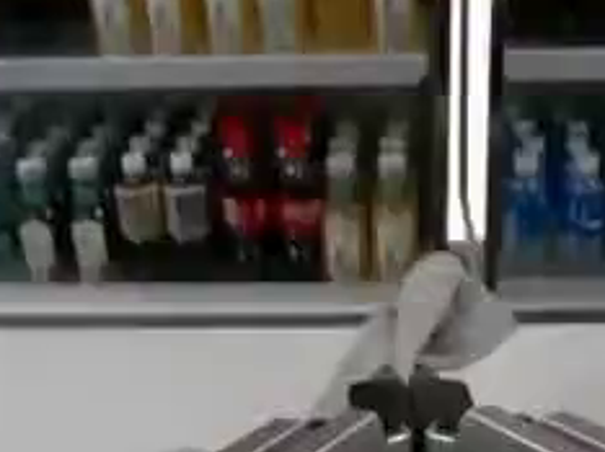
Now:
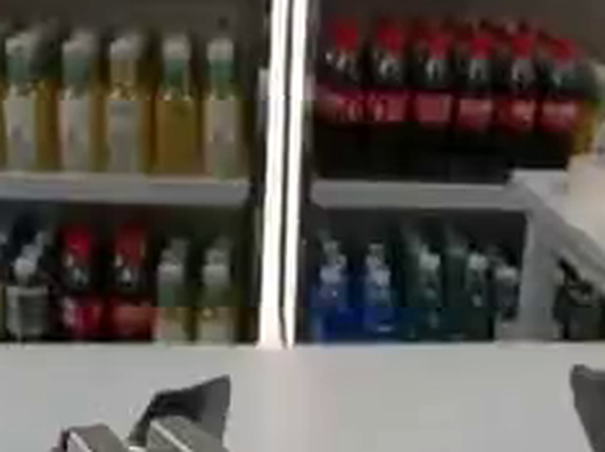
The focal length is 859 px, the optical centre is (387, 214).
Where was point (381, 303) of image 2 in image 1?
[588, 197]
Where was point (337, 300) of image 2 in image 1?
[535, 193]
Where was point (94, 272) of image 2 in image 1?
[255, 167]
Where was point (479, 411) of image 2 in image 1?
out of view
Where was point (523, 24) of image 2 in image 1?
out of view
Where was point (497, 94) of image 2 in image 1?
out of view
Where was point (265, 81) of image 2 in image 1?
out of view
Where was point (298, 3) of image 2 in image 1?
out of view
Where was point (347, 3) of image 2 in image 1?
out of view
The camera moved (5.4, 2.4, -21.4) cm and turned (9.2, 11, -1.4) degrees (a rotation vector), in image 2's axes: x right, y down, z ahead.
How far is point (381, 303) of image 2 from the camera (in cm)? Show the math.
Match in image 1: (588, 197)
Lens distortion: small
Corrected for the turn = (588, 197) rotated by (-9.2, -11, 1.4) degrees = (419, 338)
Disparity in x = 419 - 381 = 38 px
Pixels from centre = 419 - 387 = 32 px
Depth = (focal length * move right - pixels from centre * move ahead) / disparity = (859 * 5.4 - 32 * (-21.4)) / 38 = (4638.6 - (-684.8)) / 38 = 5323.4 / 38 = 140.1 cm
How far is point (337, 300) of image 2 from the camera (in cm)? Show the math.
Match in image 1: (535, 193)
Lens distortion: small
Corrected for the turn = (535, 193) rotated by (-9.2, -11, 1.4) degrees = (368, 333)
Disparity in y = 333 - 300 = 33 px
Pixels from centre = 333 - 214 = 119 px
Depth = (focal length * move down - pixels from centre * move ahead) / disparity = (859 * 2.4 - 119 * (-21.4)) / 33 = (2061.6 - (-2546.6)) / 33 = 4608.2 / 33 = 139.6 cm
